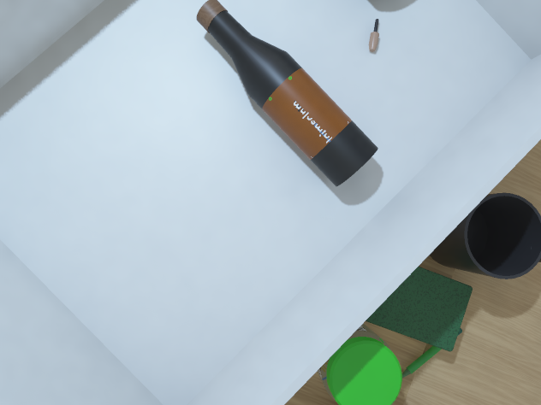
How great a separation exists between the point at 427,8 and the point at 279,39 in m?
0.184

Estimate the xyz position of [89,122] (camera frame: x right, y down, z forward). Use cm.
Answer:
(-19.9, -8.8, 42.1)

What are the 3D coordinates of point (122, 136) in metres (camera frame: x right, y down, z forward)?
(-0.163, -0.073, 0.424)

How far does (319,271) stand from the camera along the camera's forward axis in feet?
1.424

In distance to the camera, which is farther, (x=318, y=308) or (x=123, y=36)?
(x=123, y=36)

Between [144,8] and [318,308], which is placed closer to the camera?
[318,308]

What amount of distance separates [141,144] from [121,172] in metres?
0.037

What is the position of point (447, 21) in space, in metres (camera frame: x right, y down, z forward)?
(0.213, -0.218, 0.460)

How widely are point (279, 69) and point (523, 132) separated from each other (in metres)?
0.219

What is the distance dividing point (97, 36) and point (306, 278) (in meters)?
0.358

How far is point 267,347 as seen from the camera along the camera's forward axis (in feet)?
1.185

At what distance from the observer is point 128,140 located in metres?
0.424

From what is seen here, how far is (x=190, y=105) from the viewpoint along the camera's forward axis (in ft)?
1.414

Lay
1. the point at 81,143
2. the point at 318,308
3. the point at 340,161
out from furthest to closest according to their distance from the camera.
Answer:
the point at 81,143 > the point at 340,161 > the point at 318,308

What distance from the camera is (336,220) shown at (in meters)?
0.438

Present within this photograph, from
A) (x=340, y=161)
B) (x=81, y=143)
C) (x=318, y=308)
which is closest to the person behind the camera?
(x=318, y=308)

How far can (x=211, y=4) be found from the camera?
1.289 ft

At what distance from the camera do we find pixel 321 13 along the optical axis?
0.448 m

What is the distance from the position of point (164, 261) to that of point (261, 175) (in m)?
0.143

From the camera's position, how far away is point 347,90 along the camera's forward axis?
1.464 feet

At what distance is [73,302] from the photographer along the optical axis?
0.411 meters

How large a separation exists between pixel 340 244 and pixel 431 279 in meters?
0.102
